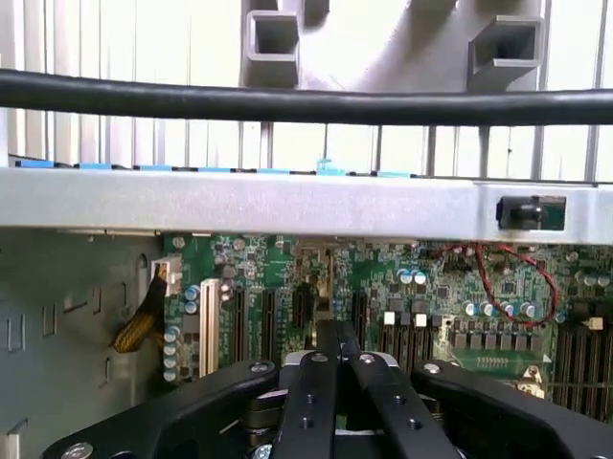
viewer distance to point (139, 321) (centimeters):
20
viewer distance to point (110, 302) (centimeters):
21
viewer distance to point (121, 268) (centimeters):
22
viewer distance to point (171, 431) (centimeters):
8
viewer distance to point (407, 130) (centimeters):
27
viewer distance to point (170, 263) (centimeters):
24
